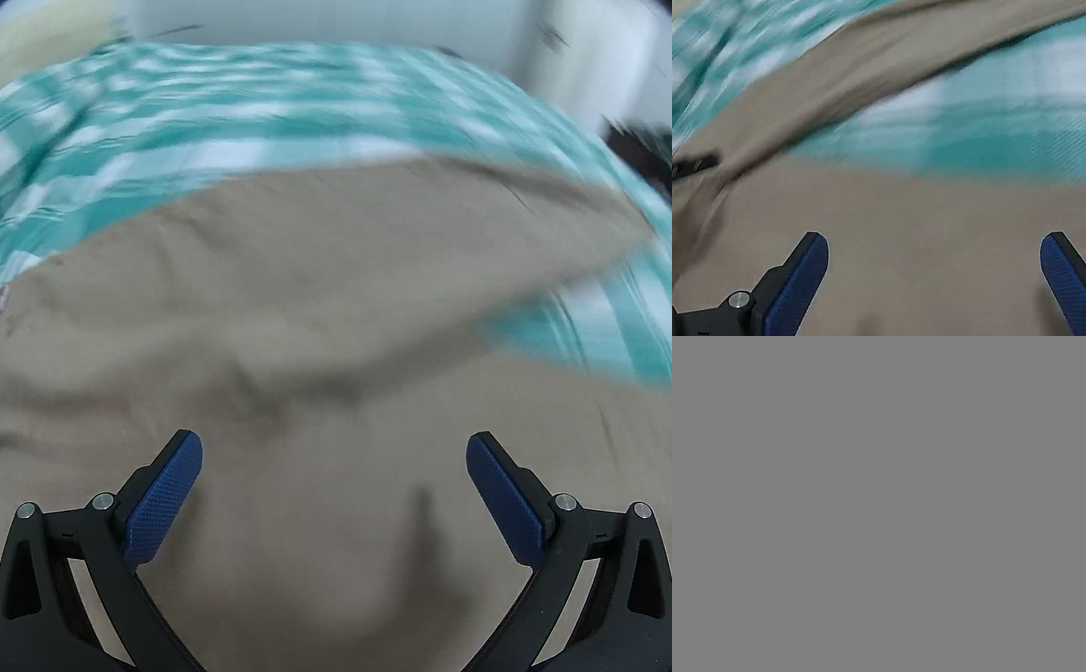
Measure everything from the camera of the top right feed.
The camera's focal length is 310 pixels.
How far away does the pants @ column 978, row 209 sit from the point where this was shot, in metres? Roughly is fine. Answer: 0.18
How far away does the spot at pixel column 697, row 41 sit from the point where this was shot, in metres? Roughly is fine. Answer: 0.77
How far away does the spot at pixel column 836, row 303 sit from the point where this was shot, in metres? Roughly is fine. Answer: 0.19
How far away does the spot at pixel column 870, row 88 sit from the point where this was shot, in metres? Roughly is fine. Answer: 0.29
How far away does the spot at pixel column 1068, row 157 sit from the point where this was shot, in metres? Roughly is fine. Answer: 0.17
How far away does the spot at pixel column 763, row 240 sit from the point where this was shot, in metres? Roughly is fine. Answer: 0.26
